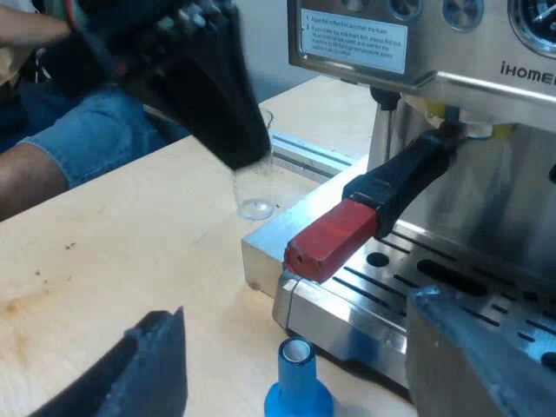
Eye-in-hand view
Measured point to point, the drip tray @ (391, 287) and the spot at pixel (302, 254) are 19.6 centimeters apart.
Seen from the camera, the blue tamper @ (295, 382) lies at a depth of 34.8 centimeters.
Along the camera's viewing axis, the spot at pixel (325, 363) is 42.4 centimeters out.
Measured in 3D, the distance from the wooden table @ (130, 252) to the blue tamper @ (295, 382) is 27.5 centimeters.
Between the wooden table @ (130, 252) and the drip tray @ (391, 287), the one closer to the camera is the drip tray.
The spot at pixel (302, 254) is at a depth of 23.3 centimeters.
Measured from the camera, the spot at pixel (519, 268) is 42.4 centimeters away.
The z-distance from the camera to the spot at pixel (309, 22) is 30.8 centimeters.
